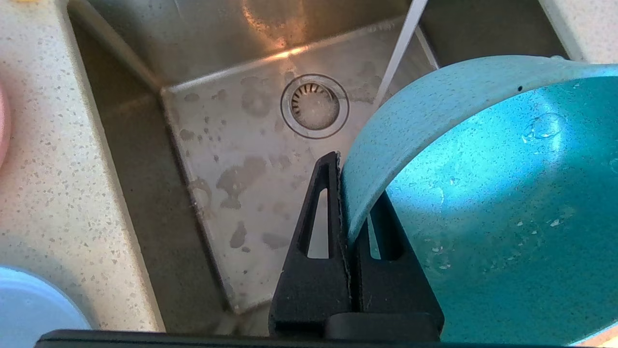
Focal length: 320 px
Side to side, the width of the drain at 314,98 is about 11.5 centimetres.
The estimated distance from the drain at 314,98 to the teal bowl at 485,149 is 42.8 centimetres.
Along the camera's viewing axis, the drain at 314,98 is 54.0 centimetres out.
